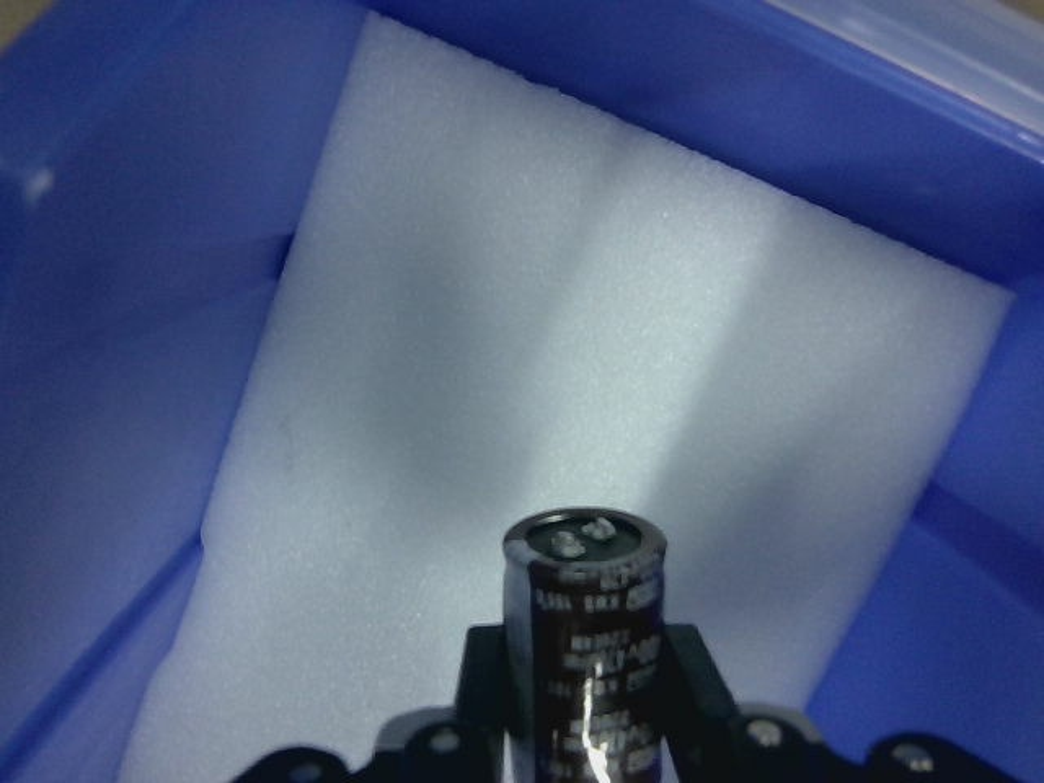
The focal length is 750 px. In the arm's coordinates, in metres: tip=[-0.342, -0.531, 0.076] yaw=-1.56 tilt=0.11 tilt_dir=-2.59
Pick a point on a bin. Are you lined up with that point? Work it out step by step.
Bin: at (165, 123)
Where the gripper would land: (582, 669)
Offset right in the picture ≈ -0.067 m
Offset up in the picture ≈ 0.108 m
Picture right, in the arm's axes = (cos(yaw), sin(yaw)) = (cos(-1.56), sin(-1.56)) = (0.011, -1.000)
Picture up, in the arm's axes = (-sin(yaw), cos(yaw)) = (1.000, 0.011)
Move = offset right × picture right + offset up × picture up = -0.067 × (0.011, -1.000) + 0.108 × (1.000, 0.011) = (0.107, 0.068) m
Target = tip + move = (-0.342, -0.531) + (0.107, 0.068) = (-0.235, -0.463) m
Length of the move = √(0.107² + 0.068²) = 0.127 m
Lined up (within 0.02 m)? 0.127 ≥ 0.02, so no
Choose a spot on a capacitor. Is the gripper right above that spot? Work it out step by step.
Capacitor: at (584, 566)
Where the gripper would land: (582, 669)
Offset right in the picture ≈ -0.004 m
Offset up in the picture ≈ 0.035 m
Picture right, in the arm's axes = (cos(yaw), sin(yaw)) = (cos(-1.56), sin(-1.56)) = (0.011, -1.000)
Picture up, in the arm's axes = (-sin(yaw), cos(yaw)) = (1.000, 0.011)
Move = offset right × picture right + offset up × picture up = -0.004 × (0.011, -1.000) + 0.035 × (1.000, 0.011) = (0.035, 0.004) m
Target = tip + move = (-0.342, -0.531) + (0.035, 0.004) = (-0.307, -0.527) m
Length of the move = √(0.035² + 0.004²) = 0.035 m
Lined up (within 0.02 m)? 0.035 ≥ 0.02, so no
